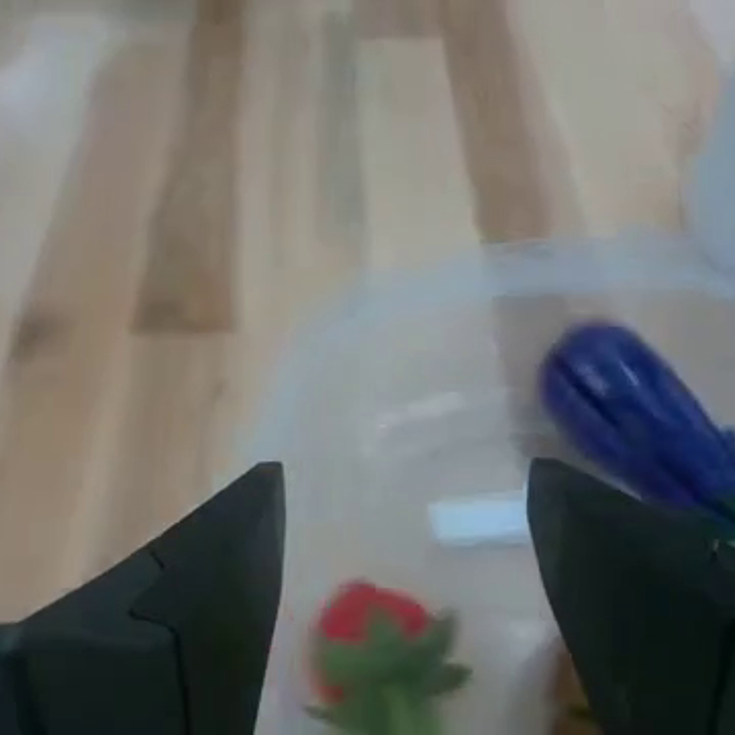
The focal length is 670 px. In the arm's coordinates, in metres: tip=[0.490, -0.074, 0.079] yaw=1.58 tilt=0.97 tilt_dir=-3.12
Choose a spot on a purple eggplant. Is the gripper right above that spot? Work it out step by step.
Purple eggplant: pixel (650, 431)
Where the gripper would land: (393, 593)
Error right in the image ≈ 0.067 m
Error up in the image ≈ 0.039 m
Image right, in the arm's axes = (cos(yaw), sin(yaw)) = (cos(1.58), sin(1.58)) = (-0.009, 1.000)
Image up, in the arm's axes = (-sin(yaw), cos(yaw)) = (-1.000, -0.009)
Move = error right × image right + error up × image up = 0.067 × (-0.009, 1.000) + 0.039 × (-1.000, -0.009) = (-0.040, 0.067) m
Goal = tip + move = (0.490, -0.074) + (-0.040, 0.067) = (0.450, -0.007) m
Distance to move = √((-0.040)² + 0.067²) = 0.078 m
Lined up (within 0.02 m)? 0.078 ≥ 0.02, so no
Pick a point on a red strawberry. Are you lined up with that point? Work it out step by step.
Red strawberry: pixel (382, 644)
Where the gripper would land: (393, 593)
Error right in the image ≈ -0.003 m
Error up in the image ≈ -0.012 m
Image right, in the arm's axes = (cos(yaw), sin(yaw)) = (cos(1.58), sin(1.58)) = (-0.009, 1.000)
Image up, in the arm's axes = (-sin(yaw), cos(yaw)) = (-1.000, -0.009)
Move = error right × image right + error up × image up = -0.003 × (-0.009, 1.000) + (-0.012) × (-1.000, -0.009) = (0.012, -0.003) m
Goal = tip + move = (0.490, -0.074) + (0.012, -0.003) = (0.502, -0.077) m
Distance to move = √(0.012² + (-0.003)²) = 0.012 m
Lined up (within 0.02 m)? 0.012 < 0.02, so yes
